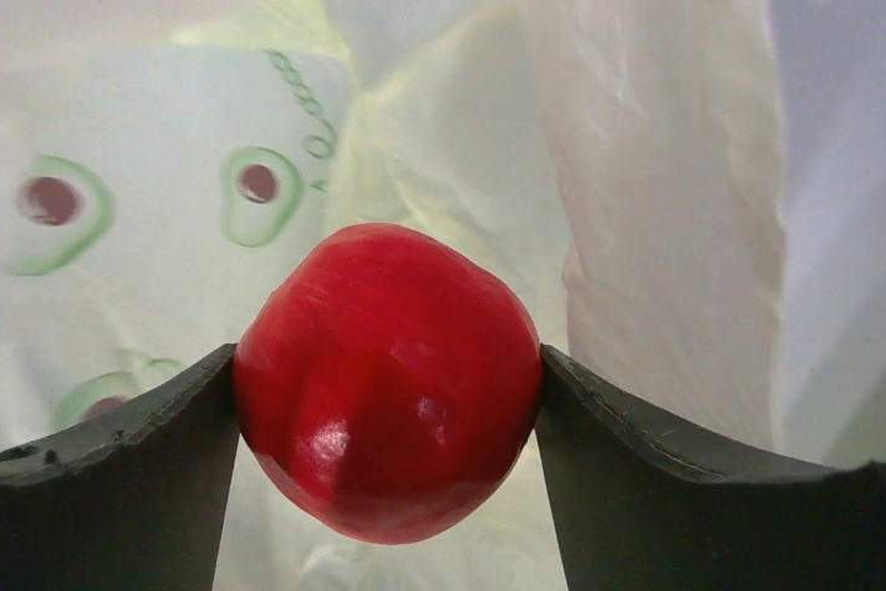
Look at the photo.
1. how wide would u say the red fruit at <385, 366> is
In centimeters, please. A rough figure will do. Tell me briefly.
The red fruit at <385, 366> is approximately 6 centimeters in width.
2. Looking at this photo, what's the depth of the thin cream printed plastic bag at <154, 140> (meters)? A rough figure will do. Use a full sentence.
The z-distance from the camera to the thin cream printed plastic bag at <154, 140> is 0.36 meters.
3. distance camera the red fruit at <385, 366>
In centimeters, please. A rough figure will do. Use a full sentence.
Along the camera's viewing axis, the red fruit at <385, 366> is 10 centimeters out.
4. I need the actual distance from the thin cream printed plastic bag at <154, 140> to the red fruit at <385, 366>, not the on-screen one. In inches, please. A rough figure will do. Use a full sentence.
The 3D distance between the thin cream printed plastic bag at <154, 140> and the red fruit at <385, 366> comes to 13 inches.
